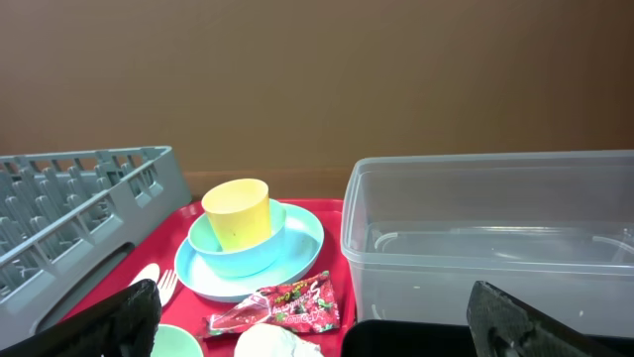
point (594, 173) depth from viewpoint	13.2 in
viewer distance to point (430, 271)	8.8 in
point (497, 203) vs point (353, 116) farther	Point (353, 116)
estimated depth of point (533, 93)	20.5 in
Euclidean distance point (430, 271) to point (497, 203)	8.1 in
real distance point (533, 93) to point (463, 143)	5.1 in
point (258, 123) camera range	24.8 in
